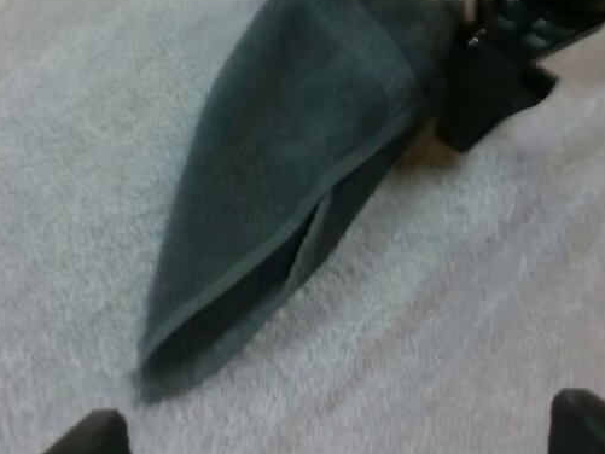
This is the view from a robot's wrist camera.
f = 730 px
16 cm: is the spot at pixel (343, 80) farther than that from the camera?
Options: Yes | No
Yes
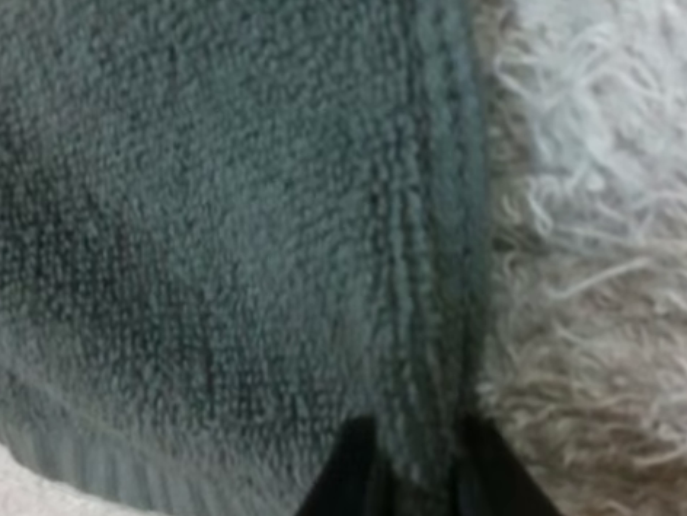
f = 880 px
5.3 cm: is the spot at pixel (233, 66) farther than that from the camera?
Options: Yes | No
Yes
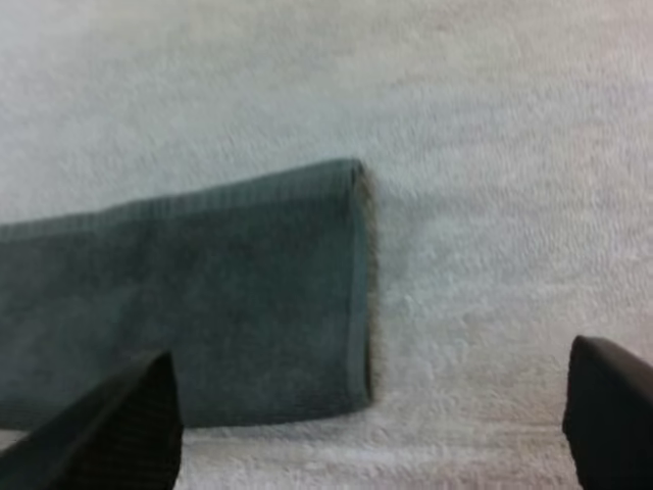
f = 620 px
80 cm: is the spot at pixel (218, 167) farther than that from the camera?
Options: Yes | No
No
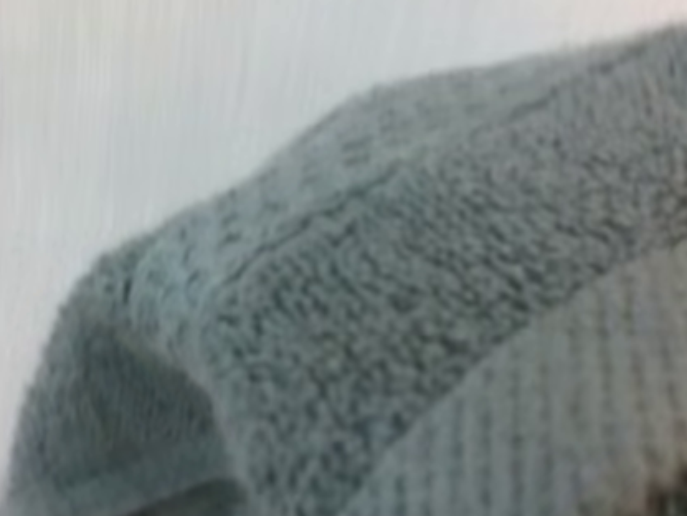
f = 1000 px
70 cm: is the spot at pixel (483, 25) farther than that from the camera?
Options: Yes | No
No
